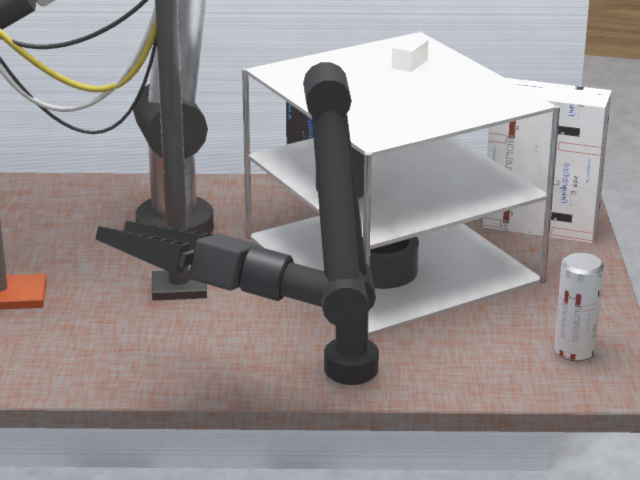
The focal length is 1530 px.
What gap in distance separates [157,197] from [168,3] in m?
0.39

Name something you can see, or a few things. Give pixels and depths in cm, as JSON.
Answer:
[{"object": "can", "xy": [578, 306], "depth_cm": 192.3}, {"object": "block", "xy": [410, 53], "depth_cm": 211.5}]

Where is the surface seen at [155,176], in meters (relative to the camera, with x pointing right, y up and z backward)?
(-0.237, 0.092, -2.212)

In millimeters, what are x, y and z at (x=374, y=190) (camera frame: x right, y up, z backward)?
(74, 68, -2094)

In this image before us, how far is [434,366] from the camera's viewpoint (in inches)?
76.94

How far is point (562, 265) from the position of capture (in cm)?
192.1

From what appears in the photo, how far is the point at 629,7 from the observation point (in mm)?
4932

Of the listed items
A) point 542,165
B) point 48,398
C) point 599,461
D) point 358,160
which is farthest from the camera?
point 599,461

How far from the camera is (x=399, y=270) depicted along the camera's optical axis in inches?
83.07

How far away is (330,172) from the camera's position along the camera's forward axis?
1742 mm

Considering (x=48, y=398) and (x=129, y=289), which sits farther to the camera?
(x=129, y=289)

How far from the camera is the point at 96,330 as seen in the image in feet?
6.66

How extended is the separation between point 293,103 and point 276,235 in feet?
0.93

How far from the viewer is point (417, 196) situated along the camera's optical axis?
207.8 cm

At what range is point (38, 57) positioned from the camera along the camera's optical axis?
2.64m

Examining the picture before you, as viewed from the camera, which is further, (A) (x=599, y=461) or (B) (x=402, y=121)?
(A) (x=599, y=461)

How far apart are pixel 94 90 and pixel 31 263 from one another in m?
0.34

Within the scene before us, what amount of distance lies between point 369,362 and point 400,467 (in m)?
1.18
